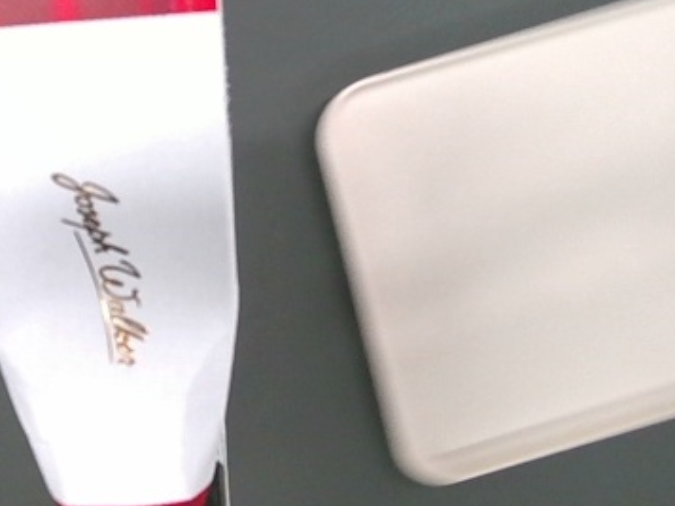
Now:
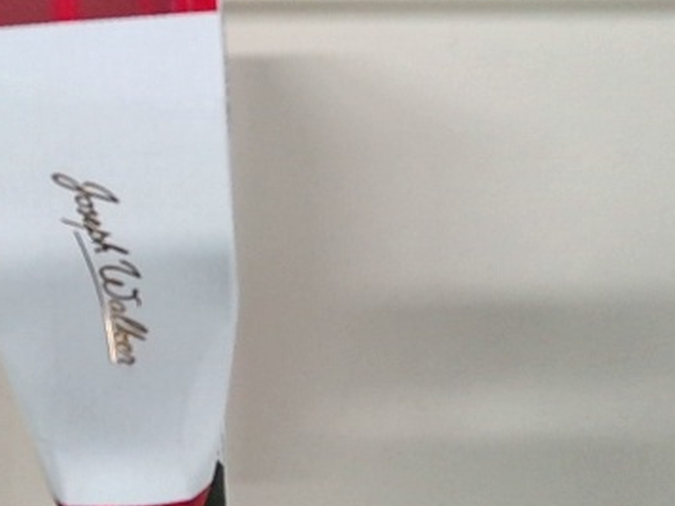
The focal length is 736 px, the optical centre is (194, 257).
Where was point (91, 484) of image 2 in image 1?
moved
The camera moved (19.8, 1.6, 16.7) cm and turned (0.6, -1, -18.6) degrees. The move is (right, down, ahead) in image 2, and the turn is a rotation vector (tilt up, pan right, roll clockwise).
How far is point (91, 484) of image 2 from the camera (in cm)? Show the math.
Same point in image 1: it moved, so can't triangulate
Estimated depth ≈ 11.4 cm
